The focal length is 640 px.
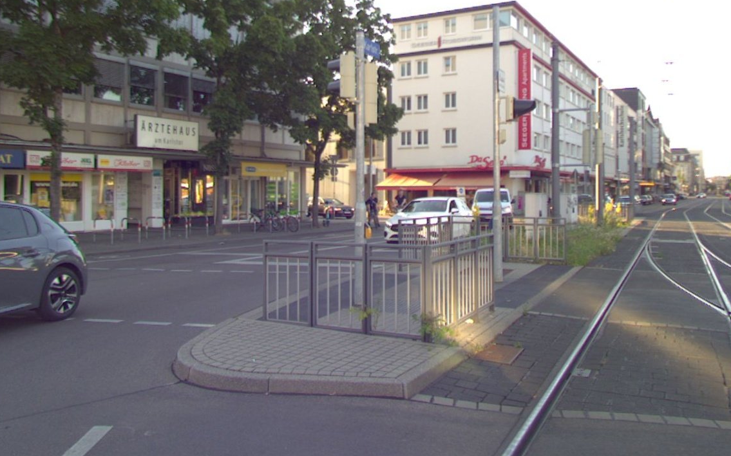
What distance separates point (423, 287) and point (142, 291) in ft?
15.6

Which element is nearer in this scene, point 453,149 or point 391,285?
point 391,285

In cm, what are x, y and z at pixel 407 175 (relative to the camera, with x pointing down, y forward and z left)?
(-409, 5116, -330)

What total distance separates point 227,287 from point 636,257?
10.9m

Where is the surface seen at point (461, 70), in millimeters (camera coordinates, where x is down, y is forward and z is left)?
(-12165, 50227, -7606)

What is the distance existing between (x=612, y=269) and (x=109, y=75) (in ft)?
66.7

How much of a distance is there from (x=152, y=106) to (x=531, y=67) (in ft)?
101

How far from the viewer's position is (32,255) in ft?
23.3

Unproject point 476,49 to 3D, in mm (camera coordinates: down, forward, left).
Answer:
(-13509, 49256, -8645)

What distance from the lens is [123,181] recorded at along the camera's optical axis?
26.0 meters

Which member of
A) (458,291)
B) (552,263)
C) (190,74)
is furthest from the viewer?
(190,74)

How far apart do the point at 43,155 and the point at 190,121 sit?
8531 millimetres

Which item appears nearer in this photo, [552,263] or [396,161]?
[552,263]

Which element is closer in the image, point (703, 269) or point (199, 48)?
point (703, 269)

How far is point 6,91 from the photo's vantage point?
21.6m

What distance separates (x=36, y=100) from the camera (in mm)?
18842

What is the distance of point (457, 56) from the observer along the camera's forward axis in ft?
165

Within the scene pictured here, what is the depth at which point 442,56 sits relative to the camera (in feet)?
167

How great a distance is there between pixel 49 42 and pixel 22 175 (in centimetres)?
637

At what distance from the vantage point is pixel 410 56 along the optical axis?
52.4 m

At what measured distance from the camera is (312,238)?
27.5 m

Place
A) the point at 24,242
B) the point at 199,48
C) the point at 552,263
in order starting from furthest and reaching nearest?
1. the point at 199,48
2. the point at 552,263
3. the point at 24,242

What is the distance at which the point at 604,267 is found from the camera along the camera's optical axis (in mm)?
14236
